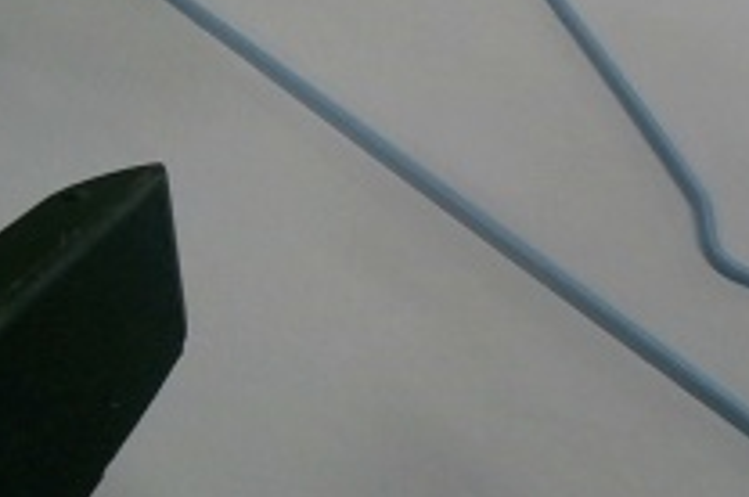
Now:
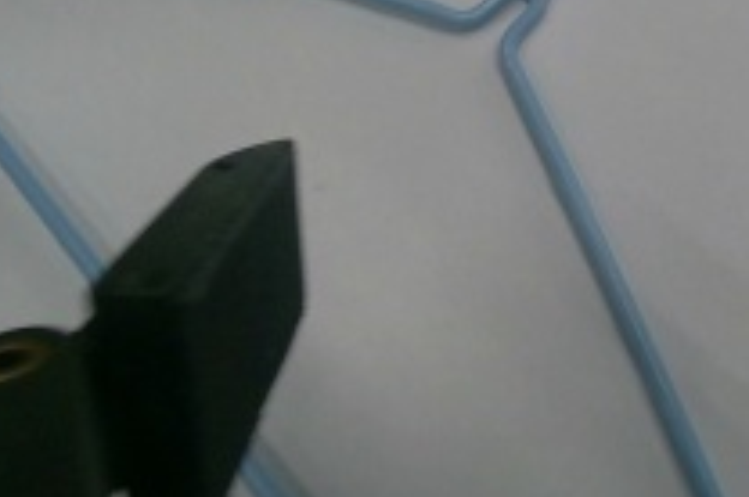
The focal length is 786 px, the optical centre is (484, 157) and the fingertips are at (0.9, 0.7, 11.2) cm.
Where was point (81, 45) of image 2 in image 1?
out of view
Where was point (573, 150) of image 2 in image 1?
[570, 0]
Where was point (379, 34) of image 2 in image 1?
out of view
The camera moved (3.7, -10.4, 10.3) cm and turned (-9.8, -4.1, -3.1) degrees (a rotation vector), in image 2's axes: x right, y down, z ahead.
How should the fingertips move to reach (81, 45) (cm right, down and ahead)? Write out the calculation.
In image 1: out of view, so can't triangulate
Estimated depth ≈ 19.8 cm
Right of the camera = (x - centre x) · depth / focal length = (81 - 484) · 19.8 / 786 = -10.2 cm
Down from the camera = (y - centre y) · depth / focal length = (45 - 157) · 19.8 / 786 = -2.8 cm
From the fingertips = (right, down, depth) - fingertips = (-10.2, -2.8, 19.8) - (0.9, 0.7, 11.2) = (-11.1, -3.5, 8.6) cm
Between the fingers? no
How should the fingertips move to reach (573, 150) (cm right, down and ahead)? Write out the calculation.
In image 1: (570, 0)
Lens distortion: small
Corrected for the turn = (570, 0) rotated by (9.8, 4.1, 3.1) degrees = (646, -142)
Parallax in y = -142 - 150 = -292 px
Pixels from centre = -142 - 157 = -299 px
Depth = (focal length · move down - pixels from centre · move ahead) / parallax = (786 · (-10.4) - (-299) · 10.3) / (-292) = (-8174.4 - (-3079.7)) / (-292) = -5094.7 / (-292) = 17.4 cm
Right of the camera = (x - centre x) · depth / focal length = (573 - 484) · 17.4 / 786 = 2.0 cm
Down from the camera = (y - centre y) · depth / focal length = (150 - 157) · 17.4 / 786 = -0.2 cm
From the fingertips = (right, down, depth) - fingertips = (2.0, -0.2, 17.4) - (0.9, 0.7, 11.2) = (1.1, -0.9, 6.2) cm
Between the fingers? no
